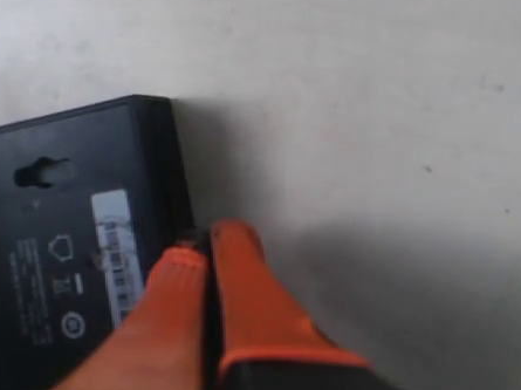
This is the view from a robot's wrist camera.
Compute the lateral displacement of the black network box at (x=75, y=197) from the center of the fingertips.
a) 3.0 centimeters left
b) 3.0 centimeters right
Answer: a
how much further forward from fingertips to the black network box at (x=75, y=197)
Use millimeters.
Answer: 11 millimeters
